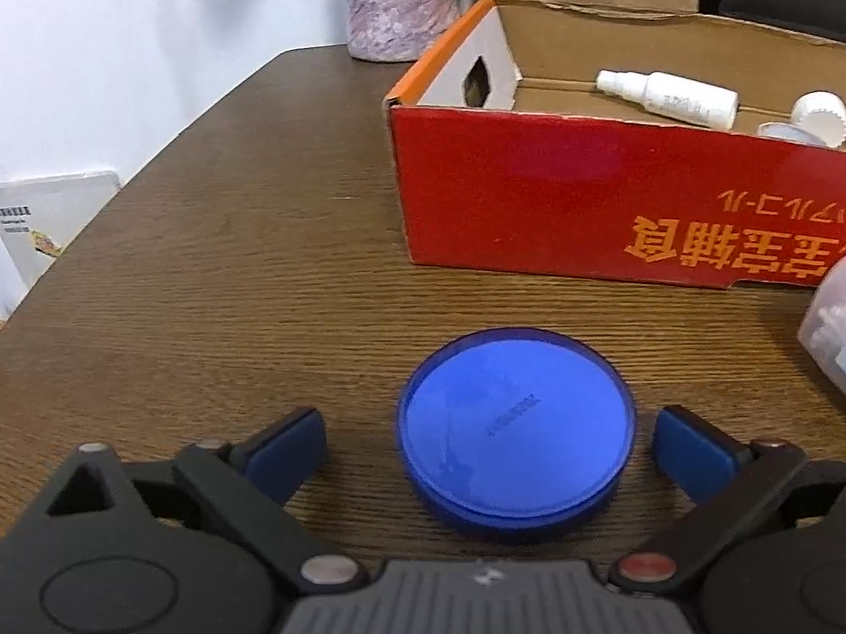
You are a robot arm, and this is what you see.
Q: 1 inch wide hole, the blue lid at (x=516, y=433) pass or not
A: nope
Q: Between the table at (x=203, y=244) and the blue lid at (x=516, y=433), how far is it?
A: A string stretched from the blue lid at (x=516, y=433) to the table at (x=203, y=244) would measure 7.4 inches.
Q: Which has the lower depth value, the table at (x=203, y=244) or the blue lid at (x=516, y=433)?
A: In the comparison between the table at (x=203, y=244) and the blue lid at (x=516, y=433), the closer to the camera is the blue lid.
